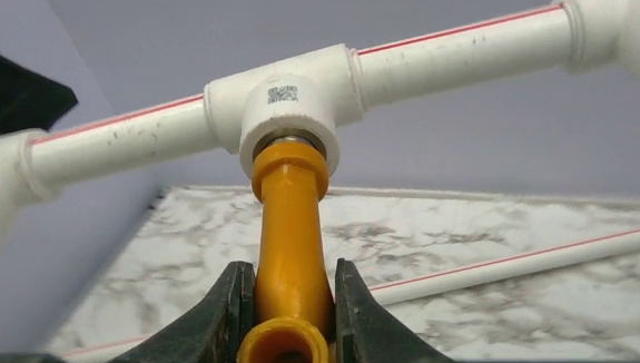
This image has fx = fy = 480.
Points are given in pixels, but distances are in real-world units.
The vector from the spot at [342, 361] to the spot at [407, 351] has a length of 0.023m.
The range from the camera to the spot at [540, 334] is 0.501m.
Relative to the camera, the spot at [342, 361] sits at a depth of 0.097m.
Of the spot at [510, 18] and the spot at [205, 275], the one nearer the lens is the spot at [510, 18].
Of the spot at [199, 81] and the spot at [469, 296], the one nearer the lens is the spot at [469, 296].
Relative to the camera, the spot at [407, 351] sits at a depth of 0.079m.
